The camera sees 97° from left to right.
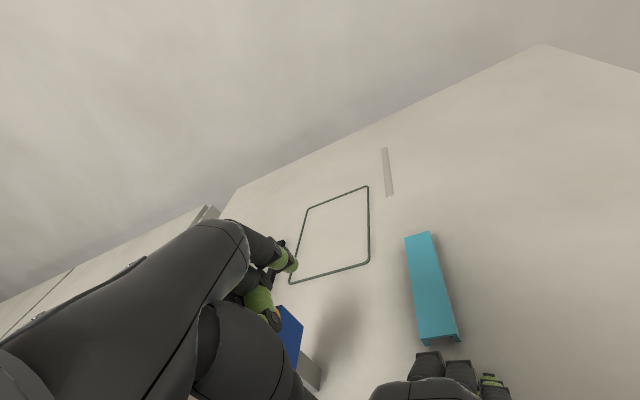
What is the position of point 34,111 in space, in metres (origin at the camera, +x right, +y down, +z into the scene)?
(-1.025, -0.318, 1.014)

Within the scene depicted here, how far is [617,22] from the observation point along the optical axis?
0.665 m

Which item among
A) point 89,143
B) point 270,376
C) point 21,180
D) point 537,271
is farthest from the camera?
point 21,180

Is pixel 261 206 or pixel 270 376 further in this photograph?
pixel 261 206

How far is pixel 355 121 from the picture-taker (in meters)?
0.886

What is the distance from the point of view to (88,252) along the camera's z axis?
1485mm

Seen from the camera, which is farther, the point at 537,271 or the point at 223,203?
the point at 223,203

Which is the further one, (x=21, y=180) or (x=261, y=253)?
(x=21, y=180)

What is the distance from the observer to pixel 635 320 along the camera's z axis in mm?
192

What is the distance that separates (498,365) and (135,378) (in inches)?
9.66

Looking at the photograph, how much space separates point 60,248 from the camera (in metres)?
1.496

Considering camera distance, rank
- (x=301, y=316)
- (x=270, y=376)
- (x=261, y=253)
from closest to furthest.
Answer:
(x=270, y=376) < (x=261, y=253) < (x=301, y=316)

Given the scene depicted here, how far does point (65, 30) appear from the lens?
2.737 ft

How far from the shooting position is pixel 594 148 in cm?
31.3

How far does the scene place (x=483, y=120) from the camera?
467 millimetres

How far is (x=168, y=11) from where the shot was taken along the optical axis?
2.528 ft

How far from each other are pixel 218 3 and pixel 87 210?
3.671 feet

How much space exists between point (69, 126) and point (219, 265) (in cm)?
131.0

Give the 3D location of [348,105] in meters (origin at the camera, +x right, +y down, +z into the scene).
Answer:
(0.087, -0.287, 0.859)

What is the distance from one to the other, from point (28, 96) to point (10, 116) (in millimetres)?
149

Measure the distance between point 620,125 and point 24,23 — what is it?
139.2 cm

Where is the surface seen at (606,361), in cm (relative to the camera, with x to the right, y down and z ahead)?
(18.7, 10.5, 18.4)

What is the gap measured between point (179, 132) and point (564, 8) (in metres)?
1.134
